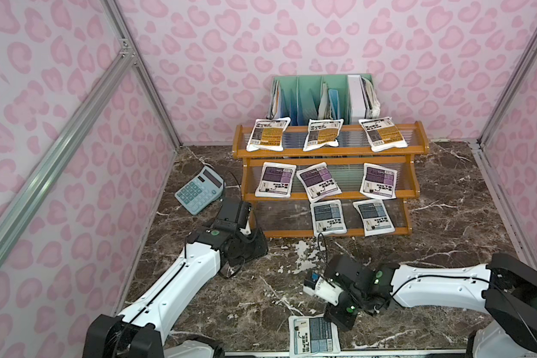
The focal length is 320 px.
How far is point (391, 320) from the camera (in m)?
0.830
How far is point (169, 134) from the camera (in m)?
1.213
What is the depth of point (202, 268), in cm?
54.2
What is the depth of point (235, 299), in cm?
86.5
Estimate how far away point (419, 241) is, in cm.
97.3
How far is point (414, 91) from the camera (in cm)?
111.4
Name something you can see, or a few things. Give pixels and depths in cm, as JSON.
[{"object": "white coffee bag face down", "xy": [268, 134], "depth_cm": 81.9}, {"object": "green file organizer with folders", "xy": [352, 99], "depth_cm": 98.0}]
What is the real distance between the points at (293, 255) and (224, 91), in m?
0.599
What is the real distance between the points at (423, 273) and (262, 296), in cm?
48.0
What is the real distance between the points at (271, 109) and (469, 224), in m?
0.713
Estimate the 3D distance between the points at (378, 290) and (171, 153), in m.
0.979
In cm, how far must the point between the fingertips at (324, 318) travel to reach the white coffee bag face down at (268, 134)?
48.9
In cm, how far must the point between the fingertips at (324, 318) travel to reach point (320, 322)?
1.4
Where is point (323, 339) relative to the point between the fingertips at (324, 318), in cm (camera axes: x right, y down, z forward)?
-0.4, 3.8, -2.8
